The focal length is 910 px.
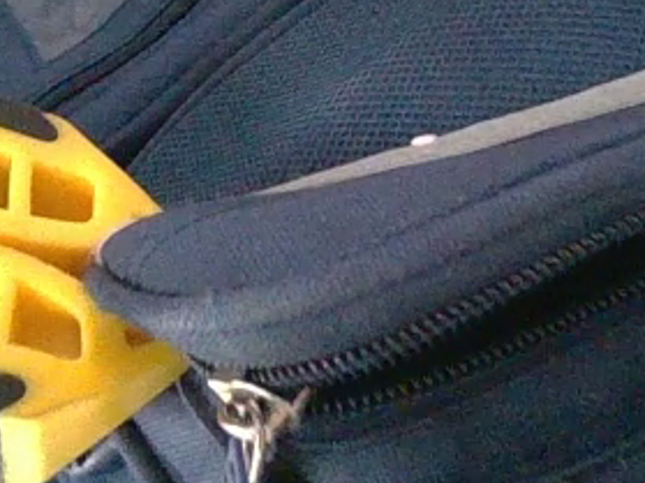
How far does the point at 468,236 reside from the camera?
0.107m

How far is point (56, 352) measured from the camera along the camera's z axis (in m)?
0.140

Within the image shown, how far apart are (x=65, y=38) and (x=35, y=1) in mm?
25

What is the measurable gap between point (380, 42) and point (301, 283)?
4.18 inches

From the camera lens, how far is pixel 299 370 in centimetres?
11.5

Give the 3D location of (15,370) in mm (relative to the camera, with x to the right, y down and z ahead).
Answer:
(-42, 18, 130)

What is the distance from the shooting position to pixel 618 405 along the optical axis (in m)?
0.128

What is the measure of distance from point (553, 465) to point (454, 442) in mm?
15

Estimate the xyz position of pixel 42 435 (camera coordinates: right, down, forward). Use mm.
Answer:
(-39, 27, 133)

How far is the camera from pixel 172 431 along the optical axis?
0.519 ft

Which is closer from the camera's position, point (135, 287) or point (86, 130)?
point (135, 287)

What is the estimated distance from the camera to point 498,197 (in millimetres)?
107

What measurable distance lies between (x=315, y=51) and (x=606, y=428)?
0.123 metres

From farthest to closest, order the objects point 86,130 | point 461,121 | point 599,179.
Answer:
point 86,130 > point 461,121 > point 599,179

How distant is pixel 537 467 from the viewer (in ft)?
0.418

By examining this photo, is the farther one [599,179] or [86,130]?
[86,130]

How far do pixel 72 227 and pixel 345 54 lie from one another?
9.0 centimetres

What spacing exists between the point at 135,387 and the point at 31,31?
0.558 ft

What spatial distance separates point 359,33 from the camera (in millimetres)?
213

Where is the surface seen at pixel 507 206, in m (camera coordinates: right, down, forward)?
(0.022, -0.004, 0.106)

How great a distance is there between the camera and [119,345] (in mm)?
140

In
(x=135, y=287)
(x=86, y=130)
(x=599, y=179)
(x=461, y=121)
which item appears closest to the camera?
(x=599, y=179)
